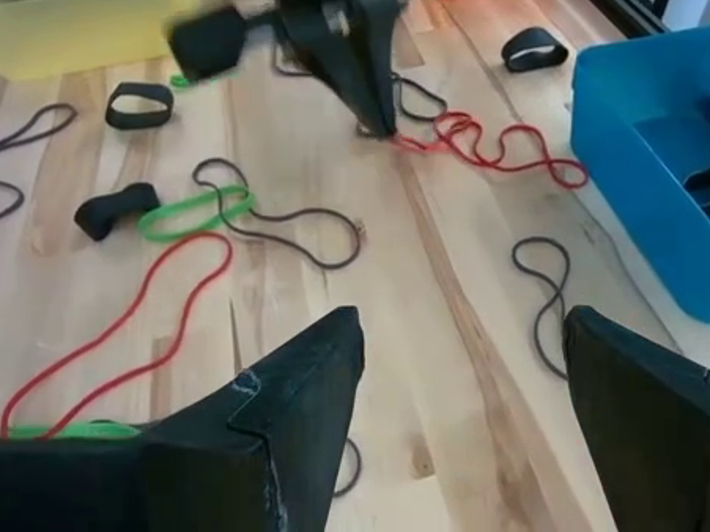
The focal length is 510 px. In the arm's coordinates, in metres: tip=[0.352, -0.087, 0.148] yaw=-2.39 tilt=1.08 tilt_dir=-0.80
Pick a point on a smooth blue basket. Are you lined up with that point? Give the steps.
Smooth blue basket: at (693, 101)
Spot straight below the gripper: (459, 514)
Offset right in the image ≈ 0.187 m
Offset up in the image ≈ 0.274 m
Image right, in the arm's axes = (cos(yaw), sin(yaw)) = (cos(-2.39), sin(-2.39)) = (-0.731, -0.683)
Image up, in the arm's axes = (-sin(yaw), cos(yaw)) = (0.683, -0.731)
Move = offset right × image right + offset up × image up = 0.187 × (-0.731, -0.683) + 0.274 × (0.683, -0.731) = (0.050, -0.328) m
Goal = tip + move = (0.352, -0.087) + (0.050, -0.328) = (0.402, -0.415) m
Distance to move = √(0.050² + (-0.328)²) = 0.332 m
Lined up (within 0.02 m)? 0.332 ≥ 0.02, so no
